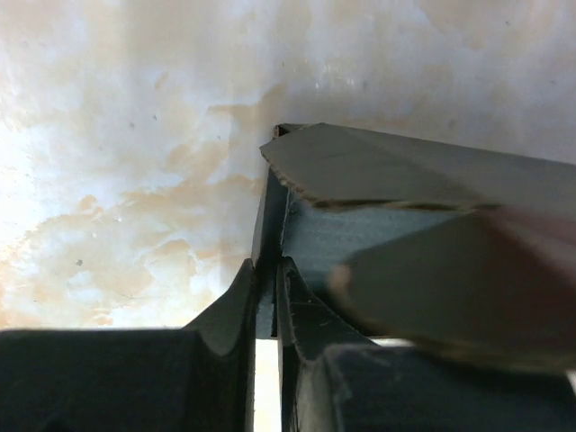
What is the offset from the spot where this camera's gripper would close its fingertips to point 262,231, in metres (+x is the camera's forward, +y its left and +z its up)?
(0.004, 0.003, 0.013)

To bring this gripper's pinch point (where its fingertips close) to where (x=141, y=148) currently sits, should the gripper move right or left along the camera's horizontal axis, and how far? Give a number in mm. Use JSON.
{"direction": "left", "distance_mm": 45}

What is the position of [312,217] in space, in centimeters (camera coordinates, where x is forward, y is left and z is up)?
(15.7, -1.0, -0.1)

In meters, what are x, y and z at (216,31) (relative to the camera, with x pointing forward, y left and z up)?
(0.127, 0.024, 0.061)

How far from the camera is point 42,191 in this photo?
13.4 cm

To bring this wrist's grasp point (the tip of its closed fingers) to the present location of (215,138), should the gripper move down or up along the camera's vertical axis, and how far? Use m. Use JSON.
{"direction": "up", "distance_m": 0.048}

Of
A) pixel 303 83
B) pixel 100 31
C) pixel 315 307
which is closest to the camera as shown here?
pixel 315 307

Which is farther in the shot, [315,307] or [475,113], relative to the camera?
[475,113]

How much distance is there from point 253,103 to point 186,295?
0.085 meters

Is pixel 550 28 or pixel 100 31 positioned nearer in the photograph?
pixel 100 31

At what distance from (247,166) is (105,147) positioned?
0.166 ft

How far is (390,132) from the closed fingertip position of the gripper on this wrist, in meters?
0.071

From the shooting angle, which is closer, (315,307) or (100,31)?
(315,307)

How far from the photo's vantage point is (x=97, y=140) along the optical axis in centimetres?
13.2

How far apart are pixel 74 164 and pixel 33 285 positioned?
54 millimetres

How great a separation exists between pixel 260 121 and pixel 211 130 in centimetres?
1.8

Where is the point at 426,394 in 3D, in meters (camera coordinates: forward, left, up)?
(0.037, -0.013, -0.017)

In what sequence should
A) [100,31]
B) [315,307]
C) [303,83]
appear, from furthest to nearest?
[303,83], [100,31], [315,307]

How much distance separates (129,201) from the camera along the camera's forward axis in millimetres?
143

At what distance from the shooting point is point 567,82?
0.165 m

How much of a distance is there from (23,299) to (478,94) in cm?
19.9

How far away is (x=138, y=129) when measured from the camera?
0.133 metres

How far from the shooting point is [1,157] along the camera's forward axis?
126mm

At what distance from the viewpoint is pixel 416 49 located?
0.474ft

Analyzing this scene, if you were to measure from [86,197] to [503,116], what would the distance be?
169 millimetres

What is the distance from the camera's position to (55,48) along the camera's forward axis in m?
0.118

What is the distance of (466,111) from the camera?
0.524ft
